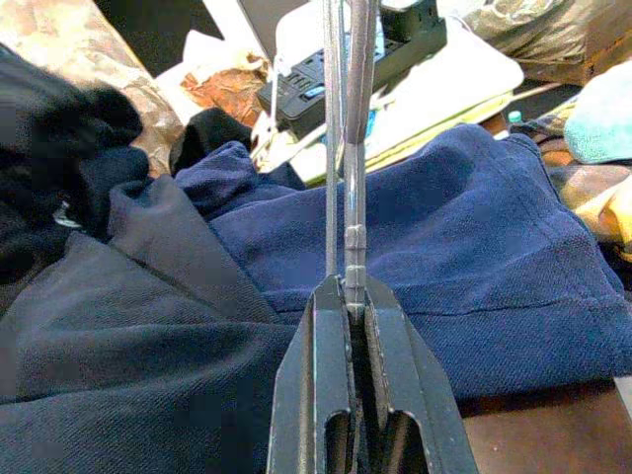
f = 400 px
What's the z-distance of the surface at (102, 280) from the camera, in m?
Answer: 0.195 m.
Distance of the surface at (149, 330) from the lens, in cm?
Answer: 13.5 cm.
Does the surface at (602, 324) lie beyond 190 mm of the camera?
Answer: No.
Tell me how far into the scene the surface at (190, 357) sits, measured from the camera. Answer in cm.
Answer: 13.1 cm.
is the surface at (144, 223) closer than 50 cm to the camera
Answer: Yes.
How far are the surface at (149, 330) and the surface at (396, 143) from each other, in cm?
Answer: 28.5 cm.
